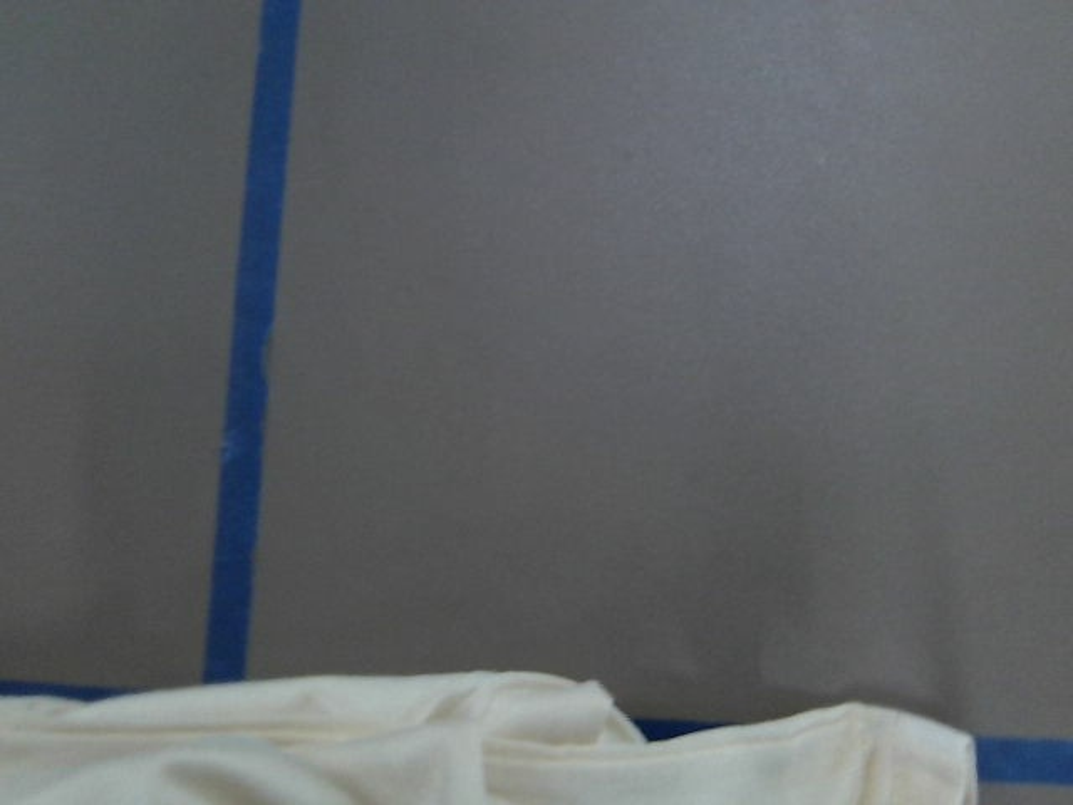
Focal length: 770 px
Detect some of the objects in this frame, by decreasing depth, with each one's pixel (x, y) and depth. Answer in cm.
blue tape: [240, 475], 18.3 cm
blue tape: [7, 688], 17.6 cm
blue tape: [1000, 760], 17.0 cm
cream cloth: [471, 738], 15.7 cm

